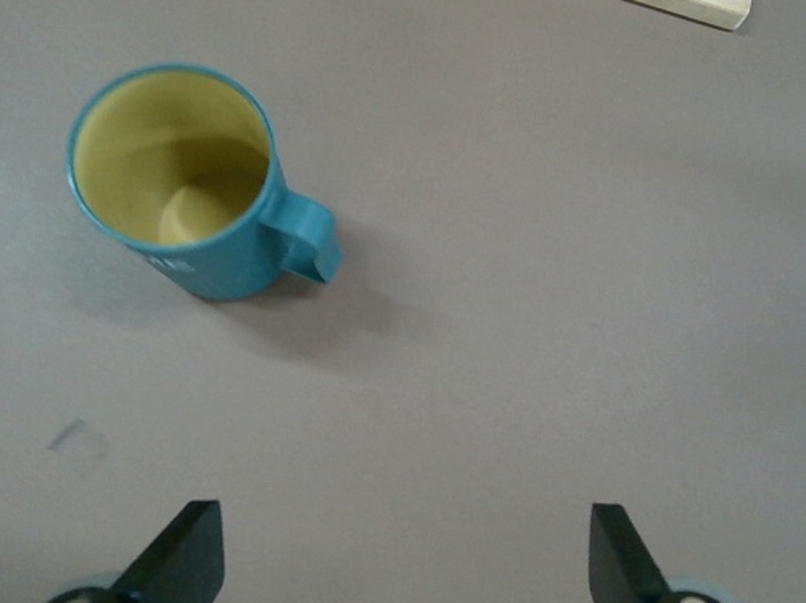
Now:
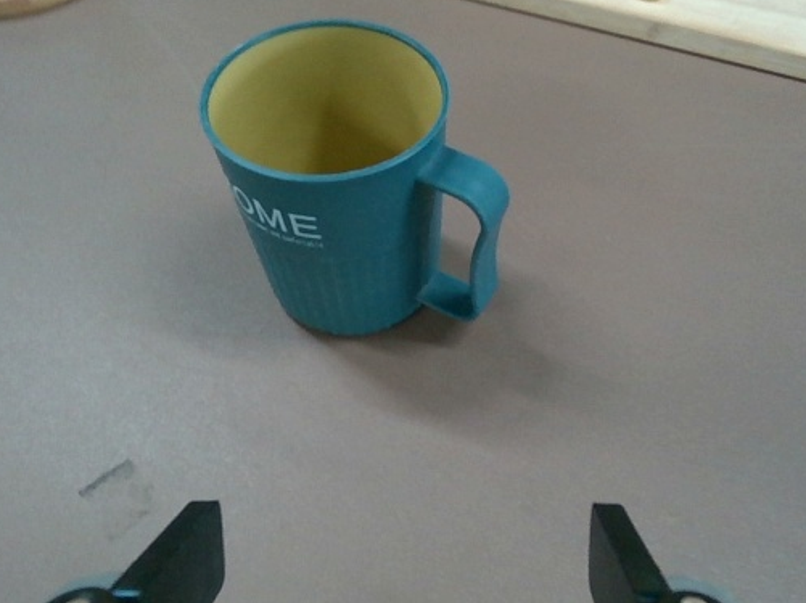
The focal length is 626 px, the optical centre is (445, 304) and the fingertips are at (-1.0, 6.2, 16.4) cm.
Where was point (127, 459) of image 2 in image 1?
[78, 417]
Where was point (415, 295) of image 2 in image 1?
[279, 265]
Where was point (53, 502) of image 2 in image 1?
[29, 456]
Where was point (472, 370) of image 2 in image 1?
[330, 317]
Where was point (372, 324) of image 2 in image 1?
[247, 292]
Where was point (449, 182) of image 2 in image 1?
[284, 223]
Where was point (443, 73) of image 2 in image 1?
[262, 109]
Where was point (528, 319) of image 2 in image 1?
[373, 266]
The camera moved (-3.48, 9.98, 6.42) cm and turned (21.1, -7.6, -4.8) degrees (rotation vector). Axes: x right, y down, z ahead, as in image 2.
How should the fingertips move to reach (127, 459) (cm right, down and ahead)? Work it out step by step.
In image 1: (78, 417)
Lens distortion: small
With the camera's turn undone = (78, 417) rotated by (-21.1, 7.6, 4.8) degrees = (124, 634)
Shift in y = 634 - 459 = 175 px
Pixels from centre = 634 - 304 = 330 px
Depth = (focal length · move down - pixels from centre · move ahead) / shift = (626 · 9.98 - 330 · 6.42) / 175 = (6247.48 - 2118.6) / 175 = 4128.88 / 175 = 23.6 cm
Right of the camera = (x - centre x) · depth / focal length = (127 - 445) · 23.6 / 626 = -12.0 cm
Down from the camera = (y - centre y) · depth / focal length = (459 - 304) · 23.6 / 626 = 5.8 cm
From the fingertips = (right, down, depth) - fingertips = (-12.0, 5.8, 23.6) - (-1.0, 6.2, 16.4) = (-11.0, -0.4, 7.2) cm
Would the fingertips close on that exact spot? no
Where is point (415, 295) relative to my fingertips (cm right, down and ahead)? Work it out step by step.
In image 1: (279, 265)
Lens distortion: small
With the camera's turn undone = (279, 265) rotated by (-21.1, 7.6, 4.8) degrees = (355, 489)
Shift in y = 489 - 295 = 194 px
Pixels from centre = 489 - 304 = 185 px
Depth = (focal length · move down - pixels from centre · move ahead) / shift = (626 · 9.98 - 185 · 6.42) / 194 = (6247.48 - 1187.7) / 194 = 5059.78 / 194 = 26.1 cm
Right of the camera = (x - centre x) · depth / focal length = (415 - 445) · 26.1 / 626 = -1.3 cm
Down from the camera = (y - centre y) · depth / focal length = (295 - 304) · 26.1 / 626 = -0.4 cm
From the fingertips = (right, down, depth) - fingertips = (-1.3, -0.4, 26.1) - (-1.0, 6.2, 16.4) = (-0.3, -6.6, 9.7) cm
Would the fingertips close on that exact spot? no
